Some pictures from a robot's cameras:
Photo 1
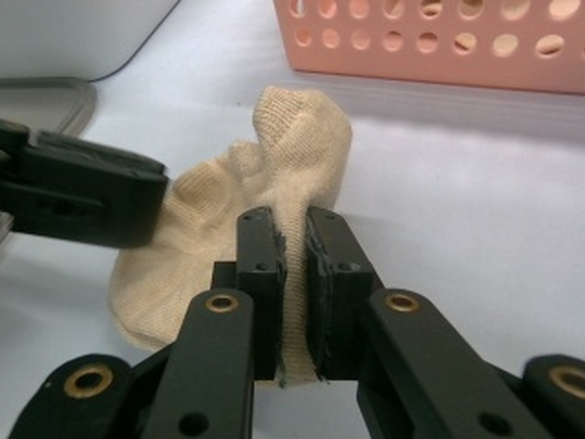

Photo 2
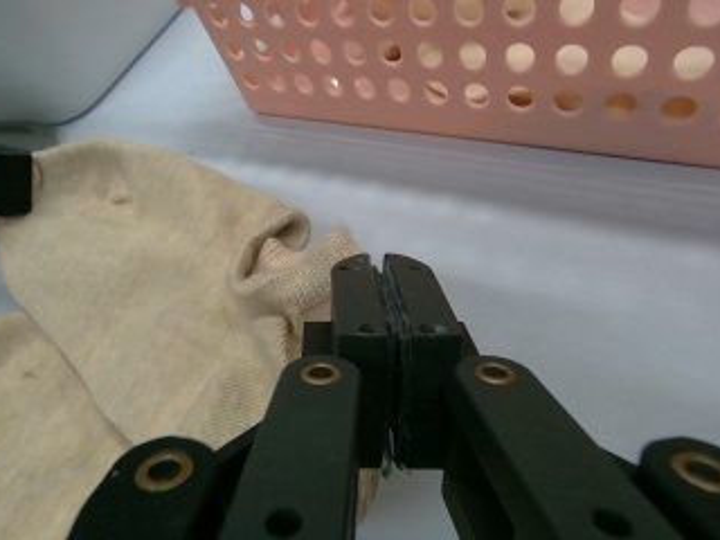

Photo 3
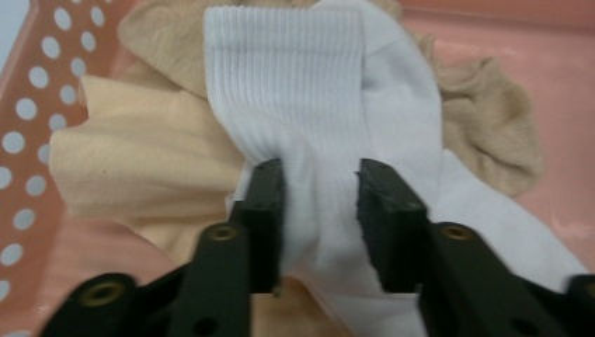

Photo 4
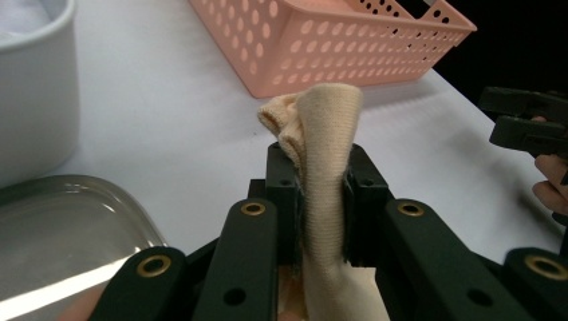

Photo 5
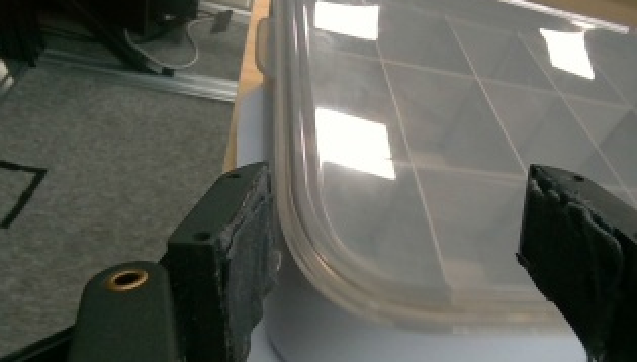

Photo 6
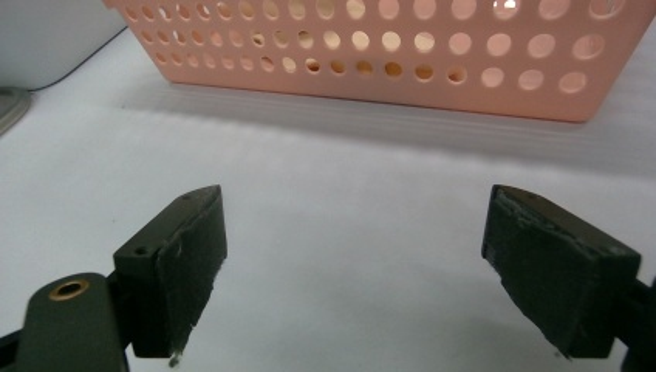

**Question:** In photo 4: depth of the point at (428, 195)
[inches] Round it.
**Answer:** 10 inches.

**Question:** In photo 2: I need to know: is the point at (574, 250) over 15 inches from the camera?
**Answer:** No.

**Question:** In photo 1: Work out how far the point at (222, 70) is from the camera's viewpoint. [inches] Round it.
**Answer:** 9 inches.

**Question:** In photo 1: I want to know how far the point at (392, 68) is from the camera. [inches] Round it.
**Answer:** 8 inches.

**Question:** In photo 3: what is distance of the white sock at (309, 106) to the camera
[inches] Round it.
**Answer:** 5 inches.

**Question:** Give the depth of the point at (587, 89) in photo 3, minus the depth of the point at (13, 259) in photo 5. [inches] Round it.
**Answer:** -29 inches.

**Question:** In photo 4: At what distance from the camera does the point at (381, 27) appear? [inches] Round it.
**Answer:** 9 inches.

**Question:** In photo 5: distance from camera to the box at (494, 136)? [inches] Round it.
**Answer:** 9 inches.

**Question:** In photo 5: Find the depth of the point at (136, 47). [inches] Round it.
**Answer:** 52 inches.

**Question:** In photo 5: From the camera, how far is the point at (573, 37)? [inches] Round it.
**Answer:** 13 inches.

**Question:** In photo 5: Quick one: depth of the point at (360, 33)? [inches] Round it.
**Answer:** 10 inches.

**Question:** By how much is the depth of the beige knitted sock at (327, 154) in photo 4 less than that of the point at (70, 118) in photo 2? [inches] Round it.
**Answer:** 8 inches.

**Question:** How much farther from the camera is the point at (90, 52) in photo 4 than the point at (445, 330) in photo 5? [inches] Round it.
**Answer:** 3 inches.

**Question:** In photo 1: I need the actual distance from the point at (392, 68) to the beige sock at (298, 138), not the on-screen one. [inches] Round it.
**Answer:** 5 inches.

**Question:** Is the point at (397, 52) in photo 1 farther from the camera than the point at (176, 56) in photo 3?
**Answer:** Yes.

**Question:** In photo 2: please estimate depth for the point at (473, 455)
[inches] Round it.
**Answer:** 3 inches.

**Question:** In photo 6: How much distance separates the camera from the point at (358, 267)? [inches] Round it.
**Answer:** 5 inches.

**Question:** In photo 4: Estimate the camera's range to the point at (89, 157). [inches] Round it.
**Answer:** 6 inches.

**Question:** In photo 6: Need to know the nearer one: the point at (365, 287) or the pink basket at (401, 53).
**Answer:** The point at (365, 287).

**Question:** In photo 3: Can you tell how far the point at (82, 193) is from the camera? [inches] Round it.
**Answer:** 4 inches.

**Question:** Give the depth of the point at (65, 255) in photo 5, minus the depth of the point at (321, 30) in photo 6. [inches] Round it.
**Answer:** 29 inches.

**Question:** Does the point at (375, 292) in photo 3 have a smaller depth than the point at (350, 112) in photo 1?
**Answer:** Yes.

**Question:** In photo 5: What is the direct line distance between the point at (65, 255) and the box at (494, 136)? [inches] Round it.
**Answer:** 36 inches.

